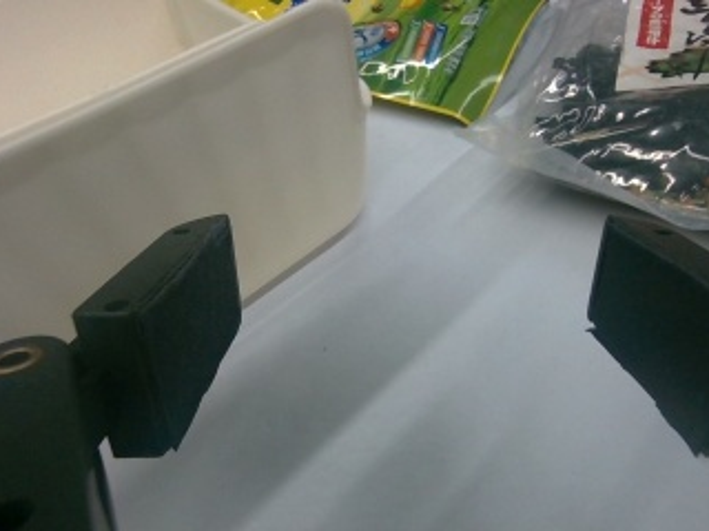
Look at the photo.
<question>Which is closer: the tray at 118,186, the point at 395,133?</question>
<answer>the tray at 118,186</answer>
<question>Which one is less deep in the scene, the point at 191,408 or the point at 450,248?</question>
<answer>the point at 191,408</answer>
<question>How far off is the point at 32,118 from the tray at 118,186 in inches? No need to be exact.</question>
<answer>7 inches</answer>
